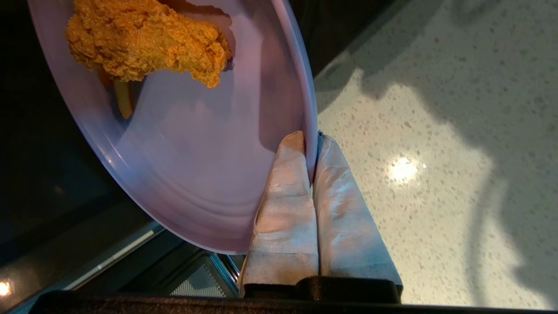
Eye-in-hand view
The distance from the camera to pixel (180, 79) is 19.1 centimetres.
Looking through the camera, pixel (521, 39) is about 14.8 centimetres away.
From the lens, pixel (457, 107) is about 17.7 centimetres away.
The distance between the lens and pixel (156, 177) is 22.6 centimetres.
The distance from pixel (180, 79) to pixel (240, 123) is 5.5 centimetres.
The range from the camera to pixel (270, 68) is 14.1 centimetres.
